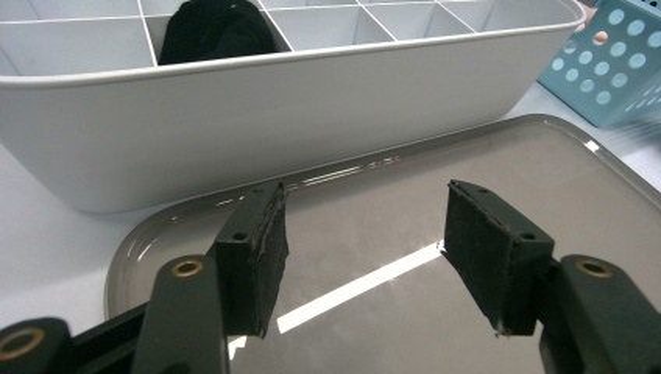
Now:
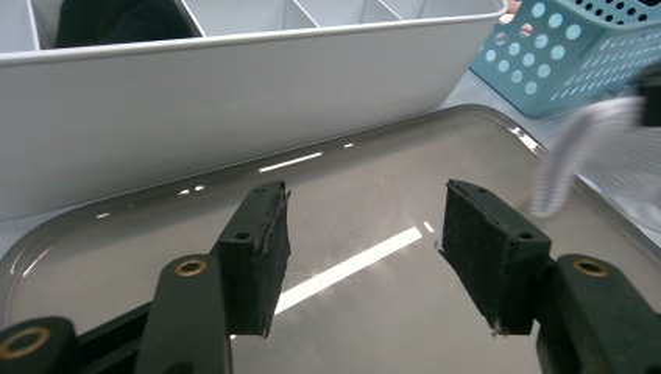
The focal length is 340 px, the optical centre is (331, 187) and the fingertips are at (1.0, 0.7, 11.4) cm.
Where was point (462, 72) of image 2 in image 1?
[529, 83]
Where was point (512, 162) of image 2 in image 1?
[577, 174]
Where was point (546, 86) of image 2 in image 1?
[621, 96]
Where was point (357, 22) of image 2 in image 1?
[422, 36]
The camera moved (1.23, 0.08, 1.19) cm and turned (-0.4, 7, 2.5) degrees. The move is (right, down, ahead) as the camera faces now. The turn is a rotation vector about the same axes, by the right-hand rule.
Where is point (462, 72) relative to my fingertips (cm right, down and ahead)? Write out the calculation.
Same point in image 1: (529, 83)
Lens distortion: small, but there's too little parallax to triangulate reliably
Depth ≈ 22.5 cm
Right of the camera = (x - centre x) · depth / focal length = (462 - 331) · 22.5 / 340 = 8.7 cm
Down from the camera = (y - centre y) · depth / focal length = (72 - 187) · 22.5 / 340 = -7.6 cm
From the fingertips = (right, down, depth) - fingertips = (8.7, -7.6, 22.5) - (1.0, 0.7, 11.4) = (7.7, -8.3, 11.1) cm
Would the fingertips close on that exact spot? no
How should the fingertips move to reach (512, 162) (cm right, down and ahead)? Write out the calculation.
Same point in image 1: (577, 174)
Lens distortion: small
With the camera's turn undone = (577, 174) rotated by (0.4, -7, -2.5) degrees = (518, 164)
Parallax in x = 518 - 512 = 6 px, too small to triangulate
Depth ≈ 23.5 cm
Right of the camera = (x - centre x) · depth / focal length = (512 - 331) · 23.5 / 340 = 12.5 cm
Down from the camera = (y - centre y) · depth / focal length = (162 - 187) · 23.5 / 340 = -1.7 cm
From the fingertips = (right, down, depth) - fingertips = (12.5, -1.7, 23.5) - (1.0, 0.7, 11.4) = (11.5, -2.4, 12.1) cm
Would the fingertips close on that exact spot? no
